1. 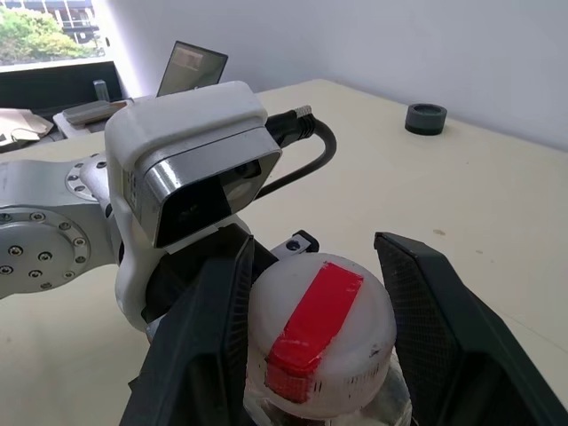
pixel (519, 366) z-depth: 6.0 cm
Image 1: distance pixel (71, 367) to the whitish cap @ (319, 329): 25.3 cm
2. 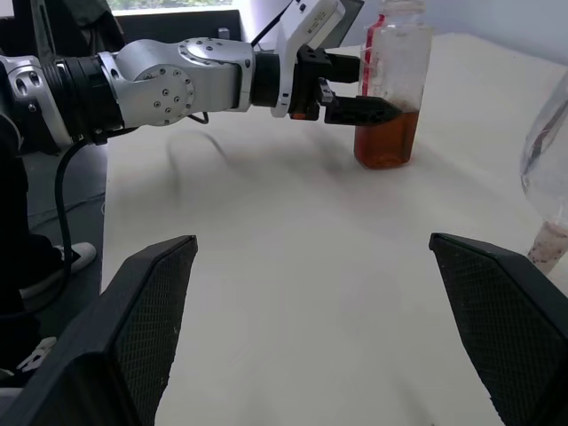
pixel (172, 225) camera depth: 31.9 cm
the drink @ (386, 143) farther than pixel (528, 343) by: 30.0 cm
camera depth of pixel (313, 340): 22.8 cm
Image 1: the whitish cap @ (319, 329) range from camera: 7.9 cm
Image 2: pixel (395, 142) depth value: 36.5 cm
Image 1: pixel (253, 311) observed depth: 8.8 cm
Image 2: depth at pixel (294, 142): 43.1 cm
